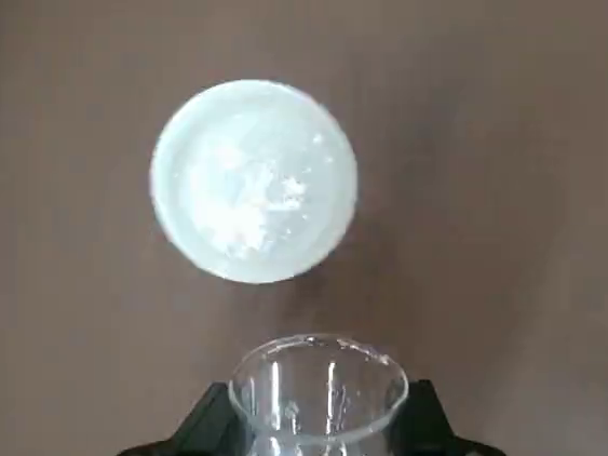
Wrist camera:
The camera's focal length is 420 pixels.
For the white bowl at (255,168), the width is 12.0 cm.
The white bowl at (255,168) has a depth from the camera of 26.3 cm.
